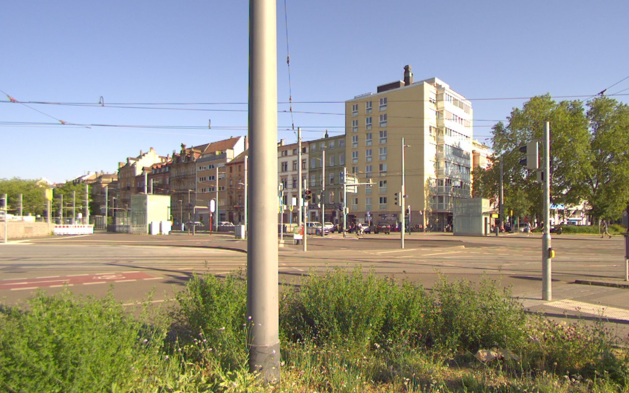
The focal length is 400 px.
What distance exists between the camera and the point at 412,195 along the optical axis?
210 ft

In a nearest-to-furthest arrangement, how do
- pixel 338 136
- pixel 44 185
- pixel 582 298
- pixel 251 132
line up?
pixel 251 132 → pixel 582 298 → pixel 44 185 → pixel 338 136

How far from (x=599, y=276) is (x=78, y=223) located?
162 feet

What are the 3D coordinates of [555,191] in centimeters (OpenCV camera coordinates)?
(3731, -81, 6153)

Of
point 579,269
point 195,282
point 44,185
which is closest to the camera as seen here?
point 195,282

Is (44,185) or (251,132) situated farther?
(44,185)

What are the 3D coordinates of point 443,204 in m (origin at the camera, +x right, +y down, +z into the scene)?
(21.17, 1.31, 65.63)

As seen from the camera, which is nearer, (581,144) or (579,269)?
(579,269)

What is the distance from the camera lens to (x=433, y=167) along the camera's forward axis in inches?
2616

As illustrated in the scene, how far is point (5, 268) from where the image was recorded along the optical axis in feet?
39.9

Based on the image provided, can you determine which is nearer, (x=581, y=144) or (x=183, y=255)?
(x=183, y=255)

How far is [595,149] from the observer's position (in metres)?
64.7

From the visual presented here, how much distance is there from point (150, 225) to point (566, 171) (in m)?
55.2

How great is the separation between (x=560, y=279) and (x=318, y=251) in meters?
10.5

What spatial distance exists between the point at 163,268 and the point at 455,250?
13636 millimetres

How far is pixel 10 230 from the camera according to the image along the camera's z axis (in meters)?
34.3

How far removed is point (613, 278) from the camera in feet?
32.0

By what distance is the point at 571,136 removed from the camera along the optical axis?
2098 inches

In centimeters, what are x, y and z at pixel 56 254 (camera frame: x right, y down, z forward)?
(-1087, 237, 1691)

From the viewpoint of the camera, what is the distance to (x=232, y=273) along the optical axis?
465 cm

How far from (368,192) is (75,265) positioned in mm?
59292

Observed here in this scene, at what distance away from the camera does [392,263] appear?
14016 millimetres

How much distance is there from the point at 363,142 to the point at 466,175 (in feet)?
65.7
